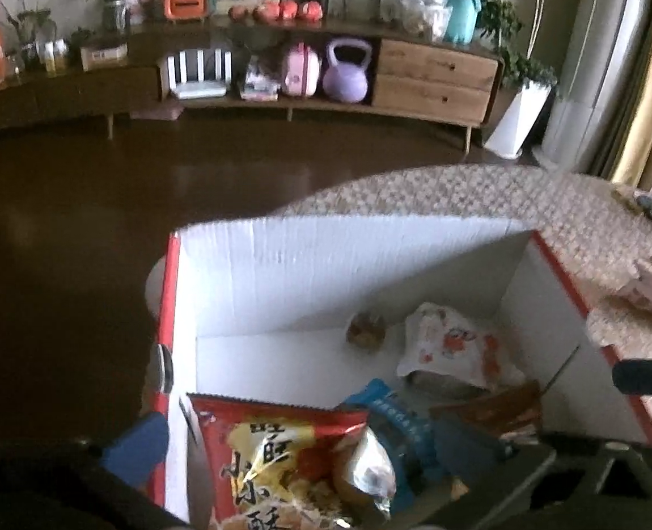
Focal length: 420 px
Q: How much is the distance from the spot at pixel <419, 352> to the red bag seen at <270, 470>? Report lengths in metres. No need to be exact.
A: 0.15
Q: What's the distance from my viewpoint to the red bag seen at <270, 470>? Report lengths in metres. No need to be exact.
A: 0.21
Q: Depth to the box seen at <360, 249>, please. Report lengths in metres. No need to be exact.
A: 0.30
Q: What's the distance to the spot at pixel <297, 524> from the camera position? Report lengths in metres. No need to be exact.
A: 0.19
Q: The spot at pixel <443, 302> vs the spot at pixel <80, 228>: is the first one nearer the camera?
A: Yes
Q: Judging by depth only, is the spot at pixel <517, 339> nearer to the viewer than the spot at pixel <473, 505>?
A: No
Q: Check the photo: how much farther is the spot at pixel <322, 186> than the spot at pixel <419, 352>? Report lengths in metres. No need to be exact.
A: 1.14
